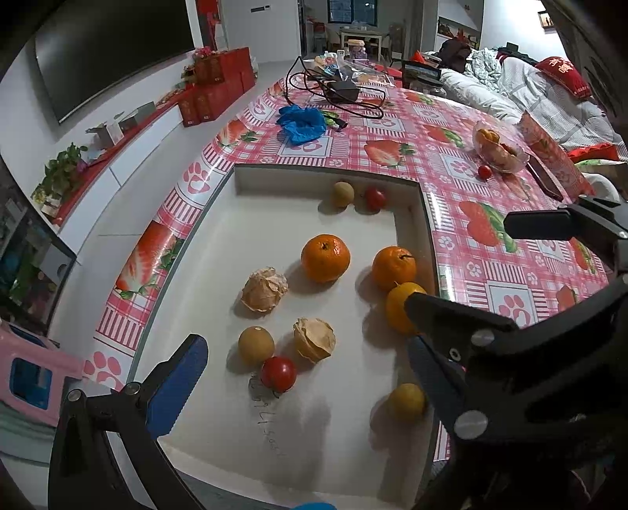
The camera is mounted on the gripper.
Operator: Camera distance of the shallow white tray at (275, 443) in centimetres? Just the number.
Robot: 13.3
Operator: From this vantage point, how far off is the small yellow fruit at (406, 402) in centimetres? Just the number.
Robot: 12.6
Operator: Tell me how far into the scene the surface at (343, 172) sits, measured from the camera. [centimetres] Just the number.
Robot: 23.8
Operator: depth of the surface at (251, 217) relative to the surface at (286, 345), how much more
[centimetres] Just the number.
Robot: 7.5
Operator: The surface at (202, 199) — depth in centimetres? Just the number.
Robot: 26.2
